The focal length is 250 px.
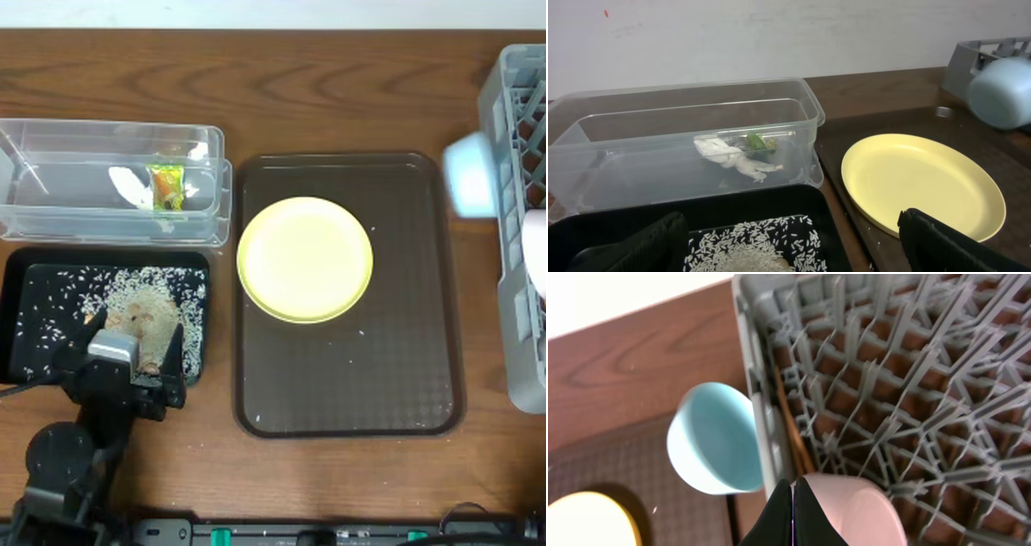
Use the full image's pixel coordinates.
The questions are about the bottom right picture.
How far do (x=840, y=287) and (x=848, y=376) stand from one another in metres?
0.102

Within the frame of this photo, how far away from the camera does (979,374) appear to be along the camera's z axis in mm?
263

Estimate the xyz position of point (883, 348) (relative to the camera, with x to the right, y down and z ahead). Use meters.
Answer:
(0.120, -0.075, 0.303)

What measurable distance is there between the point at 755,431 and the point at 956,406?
0.683 ft

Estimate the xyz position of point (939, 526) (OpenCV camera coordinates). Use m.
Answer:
(0.149, 0.115, 0.237)

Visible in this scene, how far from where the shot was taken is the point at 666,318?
1.356 feet

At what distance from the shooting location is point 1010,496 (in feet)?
0.738

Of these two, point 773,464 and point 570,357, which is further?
point 570,357

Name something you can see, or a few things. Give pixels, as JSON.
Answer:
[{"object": "pink bowl", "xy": [858, 516]}]

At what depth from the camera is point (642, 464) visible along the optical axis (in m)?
0.329

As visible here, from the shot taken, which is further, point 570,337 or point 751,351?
point 570,337

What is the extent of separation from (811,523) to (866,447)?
0.224 m

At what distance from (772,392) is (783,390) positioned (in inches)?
1.62

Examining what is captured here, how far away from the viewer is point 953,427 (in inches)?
9.96

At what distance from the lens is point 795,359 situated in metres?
0.327

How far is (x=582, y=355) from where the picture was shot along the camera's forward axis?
0.423 metres

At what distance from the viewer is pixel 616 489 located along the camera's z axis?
0.324 metres

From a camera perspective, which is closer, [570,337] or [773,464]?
[773,464]
